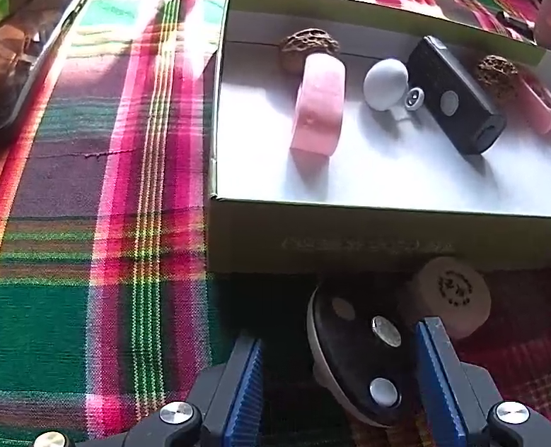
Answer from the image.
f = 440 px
From where this photo was taken, how far away is the point at (41, 61)? In inches, please.
approximately 7.0 in
I need to know: is the point at (298, 375) over 2 in from the camera? Write 1 for yes and 0 for no.
1
Which is nearer to us in this shot, the point at (1, 311) or the point at (366, 57)?
the point at (1, 311)
For this image, determine the depth of the point at (94, 18). In inches, please.
approximately 8.8 in
What depth would a depth sensor at the camera report for the point at (506, 399)? In inches, please.
approximately 4.9 in
Calculate the distance from the point at (506, 399) to the point at (366, 57). In inches, please.
approximately 7.5 in
Range to the point at (288, 366)? In inches, please.
approximately 4.9 in
Distance from the point at (94, 18) to the point at (41, 61)? In inches, please.
approximately 2.5 in
